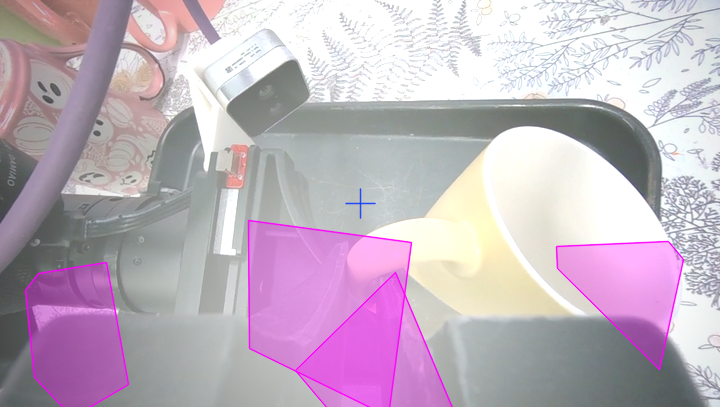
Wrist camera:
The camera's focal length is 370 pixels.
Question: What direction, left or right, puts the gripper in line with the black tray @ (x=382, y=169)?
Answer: right

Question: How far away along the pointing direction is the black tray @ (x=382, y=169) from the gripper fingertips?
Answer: roughly 10.1 cm

